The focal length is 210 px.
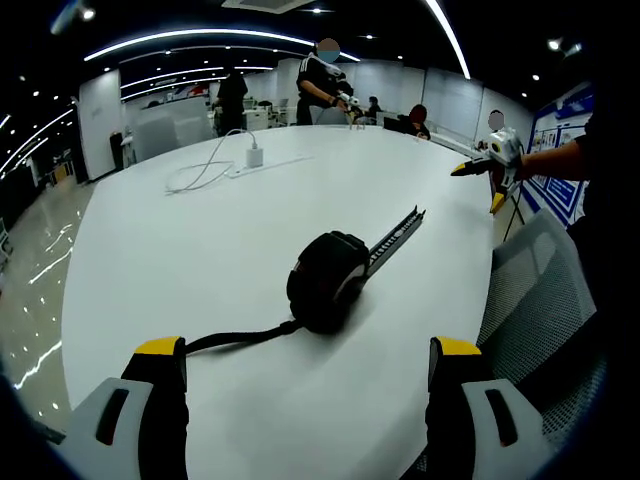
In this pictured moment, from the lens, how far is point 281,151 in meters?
0.684

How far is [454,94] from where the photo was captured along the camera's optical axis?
10.561 ft

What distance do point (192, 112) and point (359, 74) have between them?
232.06 inches

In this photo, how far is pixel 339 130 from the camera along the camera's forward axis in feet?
3.913

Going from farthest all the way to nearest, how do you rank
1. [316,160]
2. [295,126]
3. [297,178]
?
1. [295,126]
2. [316,160]
3. [297,178]

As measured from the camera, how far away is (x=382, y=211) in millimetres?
402

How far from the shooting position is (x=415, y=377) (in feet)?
0.540

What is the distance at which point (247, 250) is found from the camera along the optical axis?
0.932 ft

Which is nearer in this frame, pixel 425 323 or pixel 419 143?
pixel 425 323

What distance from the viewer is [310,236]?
320 millimetres

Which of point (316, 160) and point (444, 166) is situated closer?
point (316, 160)

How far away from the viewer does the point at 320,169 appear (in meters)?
0.556

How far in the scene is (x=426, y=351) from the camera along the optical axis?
0.613 ft

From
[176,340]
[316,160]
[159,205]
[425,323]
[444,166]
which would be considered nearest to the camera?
[176,340]

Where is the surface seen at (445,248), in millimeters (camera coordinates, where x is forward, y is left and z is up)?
(328, -235, -9)

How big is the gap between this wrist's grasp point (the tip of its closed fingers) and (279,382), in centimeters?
8.1

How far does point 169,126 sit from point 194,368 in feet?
3.633

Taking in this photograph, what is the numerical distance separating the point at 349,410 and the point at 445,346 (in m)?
0.110

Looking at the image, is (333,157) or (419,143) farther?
(419,143)

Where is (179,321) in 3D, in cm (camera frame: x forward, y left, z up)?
(18.6, 14.8, -8.6)

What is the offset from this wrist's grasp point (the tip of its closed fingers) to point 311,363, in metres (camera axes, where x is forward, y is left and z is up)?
(0.056, 0.006, -0.052)

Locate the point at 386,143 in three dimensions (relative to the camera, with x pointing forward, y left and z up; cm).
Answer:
(103.2, -39.8, 55.4)

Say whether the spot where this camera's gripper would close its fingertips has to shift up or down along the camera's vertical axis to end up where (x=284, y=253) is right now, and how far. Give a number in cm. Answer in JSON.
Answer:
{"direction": "up", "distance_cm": 4.5}

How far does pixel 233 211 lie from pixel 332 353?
29.2cm

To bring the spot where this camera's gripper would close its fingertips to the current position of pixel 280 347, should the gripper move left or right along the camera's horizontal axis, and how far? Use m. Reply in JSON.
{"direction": "left", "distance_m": 0.036}

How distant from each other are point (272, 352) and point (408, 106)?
5.935m
